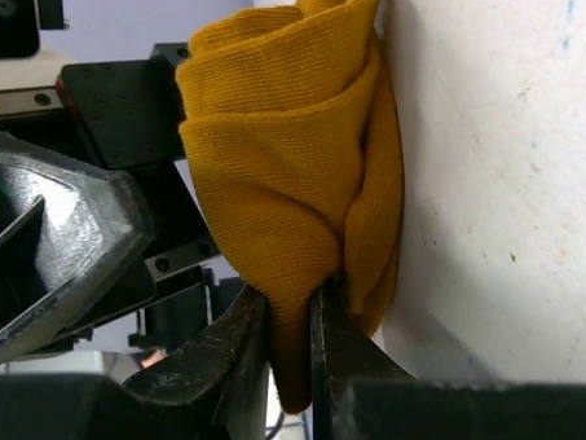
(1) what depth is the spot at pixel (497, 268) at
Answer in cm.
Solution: That's 7.9 cm.
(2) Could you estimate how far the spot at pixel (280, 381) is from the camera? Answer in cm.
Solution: Close to 11.5 cm.
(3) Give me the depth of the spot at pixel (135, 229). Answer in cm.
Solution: That's 10.2 cm.
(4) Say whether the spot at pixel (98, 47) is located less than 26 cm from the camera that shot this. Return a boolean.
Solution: False
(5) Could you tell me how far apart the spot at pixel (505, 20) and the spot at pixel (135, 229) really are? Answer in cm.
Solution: approx 7.5 cm
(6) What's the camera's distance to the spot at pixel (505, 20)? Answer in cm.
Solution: 7.0 cm from the camera.
